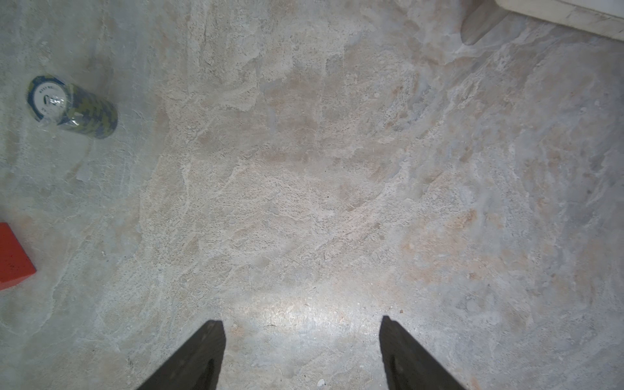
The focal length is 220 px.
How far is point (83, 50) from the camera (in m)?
0.216
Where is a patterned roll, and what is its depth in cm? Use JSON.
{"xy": [72, 106], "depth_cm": 17.8}
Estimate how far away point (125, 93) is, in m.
0.219
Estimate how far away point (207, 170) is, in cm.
22.6
